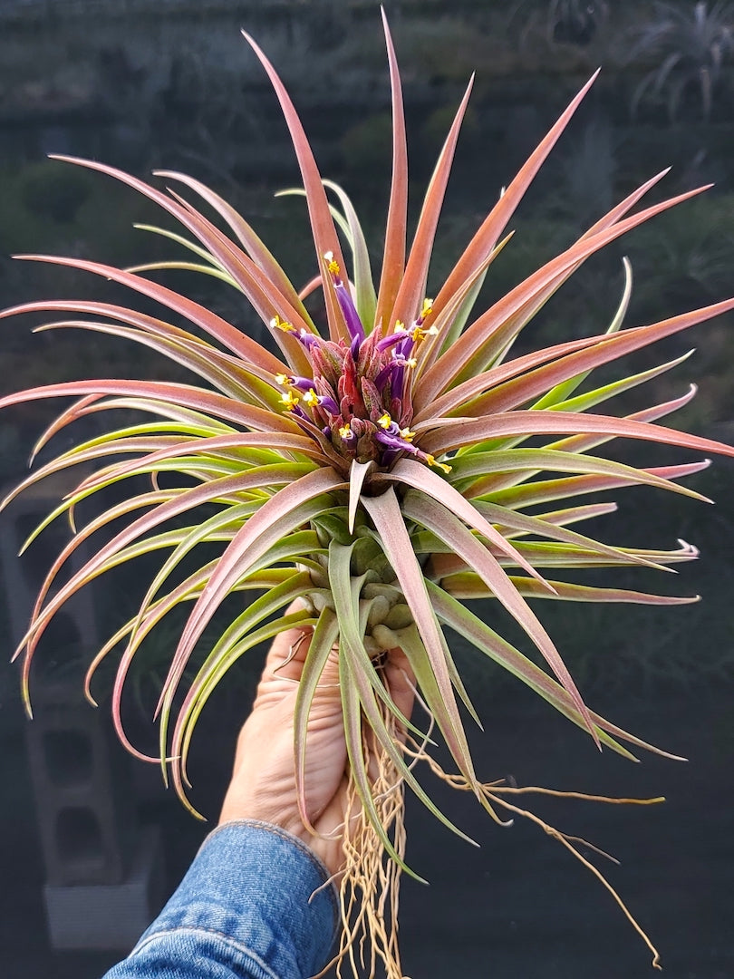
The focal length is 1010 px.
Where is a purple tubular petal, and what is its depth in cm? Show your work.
Position in the image: (350, 314)
Edges: (339, 282), (358, 350)
Size in the image = sqrt((358 - 339)**2 + (350 - 282)**2) = 71 px
Real size ~ 3.5 cm
Distance = focal length * real size / size in the image = 1010 * 3.5 / 71 = 49.8 cm
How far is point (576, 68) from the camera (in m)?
0.75
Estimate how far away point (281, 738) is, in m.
0.60
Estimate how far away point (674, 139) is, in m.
0.76
